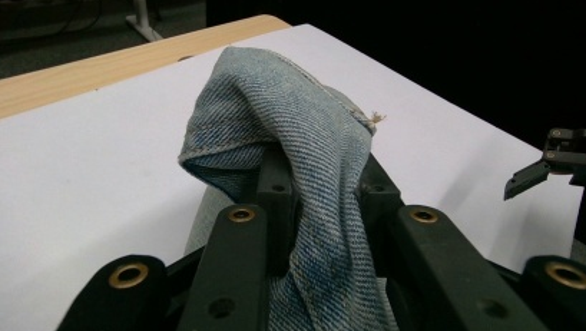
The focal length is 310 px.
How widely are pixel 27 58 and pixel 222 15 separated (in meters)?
0.90

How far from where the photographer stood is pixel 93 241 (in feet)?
0.79

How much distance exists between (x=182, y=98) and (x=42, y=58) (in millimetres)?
1506

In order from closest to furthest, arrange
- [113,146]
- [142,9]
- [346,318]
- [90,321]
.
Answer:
[90,321] → [346,318] → [113,146] → [142,9]

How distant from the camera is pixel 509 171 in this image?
40.3 cm

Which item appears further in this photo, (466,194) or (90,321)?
(466,194)

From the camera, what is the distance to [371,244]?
84mm

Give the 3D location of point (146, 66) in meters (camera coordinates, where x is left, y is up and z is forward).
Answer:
(0.206, 0.139, 0.435)

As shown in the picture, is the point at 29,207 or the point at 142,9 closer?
the point at 29,207

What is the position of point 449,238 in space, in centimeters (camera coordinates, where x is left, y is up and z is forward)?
(-3.4, -1.6, 6.7)

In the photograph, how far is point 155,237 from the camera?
0.828 feet

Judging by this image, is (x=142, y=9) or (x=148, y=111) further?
(x=142, y=9)

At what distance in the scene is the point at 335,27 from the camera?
3.791 feet

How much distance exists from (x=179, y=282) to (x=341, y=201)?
0.147ft

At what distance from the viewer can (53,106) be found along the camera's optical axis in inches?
12.87

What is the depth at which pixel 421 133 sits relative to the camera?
421 mm

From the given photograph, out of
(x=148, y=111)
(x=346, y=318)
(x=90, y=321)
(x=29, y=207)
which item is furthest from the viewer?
(x=148, y=111)

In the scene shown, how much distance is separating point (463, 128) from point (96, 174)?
46.2 cm

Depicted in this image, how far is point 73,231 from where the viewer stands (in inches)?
9.56

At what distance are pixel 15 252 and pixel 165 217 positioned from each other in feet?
0.34

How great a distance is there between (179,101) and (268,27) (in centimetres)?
29.9

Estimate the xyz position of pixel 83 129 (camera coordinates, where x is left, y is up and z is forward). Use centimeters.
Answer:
(21.3, 3.7, 31.4)

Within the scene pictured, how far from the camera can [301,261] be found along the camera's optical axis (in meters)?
0.08
